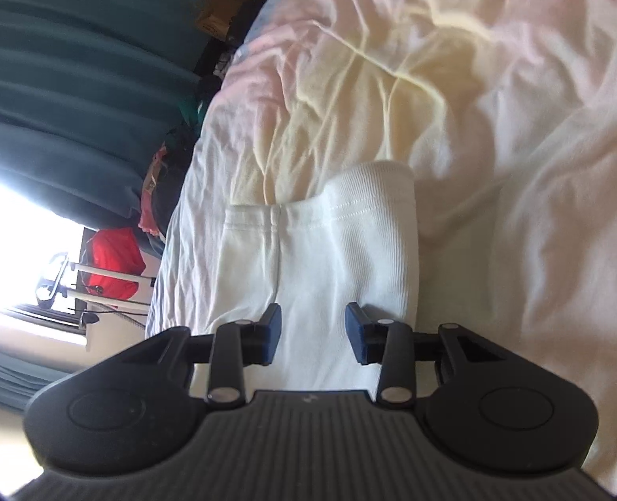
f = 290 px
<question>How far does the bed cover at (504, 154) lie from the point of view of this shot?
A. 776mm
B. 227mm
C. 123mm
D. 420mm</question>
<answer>C</answer>
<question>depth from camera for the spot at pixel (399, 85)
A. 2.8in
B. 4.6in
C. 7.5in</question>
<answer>C</answer>
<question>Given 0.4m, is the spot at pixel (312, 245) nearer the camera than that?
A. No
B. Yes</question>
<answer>B</answer>
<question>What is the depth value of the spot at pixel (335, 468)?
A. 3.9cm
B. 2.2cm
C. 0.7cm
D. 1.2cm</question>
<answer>A</answer>
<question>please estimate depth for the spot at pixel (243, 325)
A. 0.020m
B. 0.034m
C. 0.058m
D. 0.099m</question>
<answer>D</answer>
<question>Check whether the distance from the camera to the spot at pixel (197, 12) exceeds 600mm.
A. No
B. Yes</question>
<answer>B</answer>
